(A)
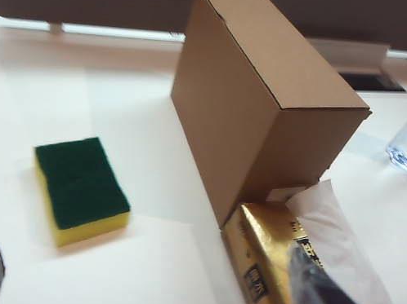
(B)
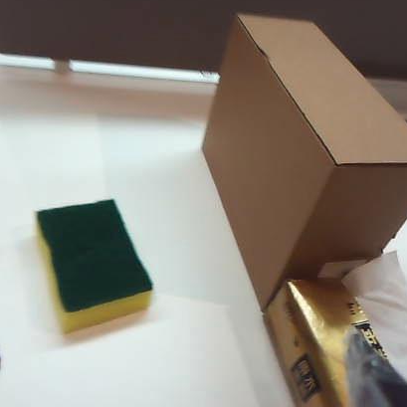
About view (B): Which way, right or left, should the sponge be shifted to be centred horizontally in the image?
right
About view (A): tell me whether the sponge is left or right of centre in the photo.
left
